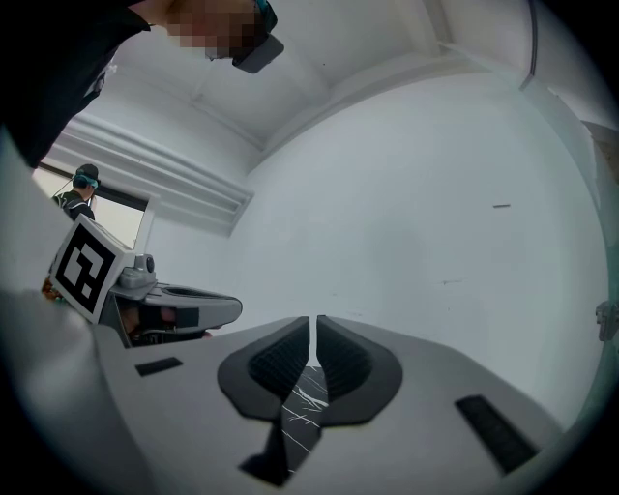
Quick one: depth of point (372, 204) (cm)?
66.7
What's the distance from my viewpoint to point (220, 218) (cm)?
164.7
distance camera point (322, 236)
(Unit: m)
0.821
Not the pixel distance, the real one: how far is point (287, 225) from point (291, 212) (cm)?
10.3
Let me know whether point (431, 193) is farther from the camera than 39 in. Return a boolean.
False
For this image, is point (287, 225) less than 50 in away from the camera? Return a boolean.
True
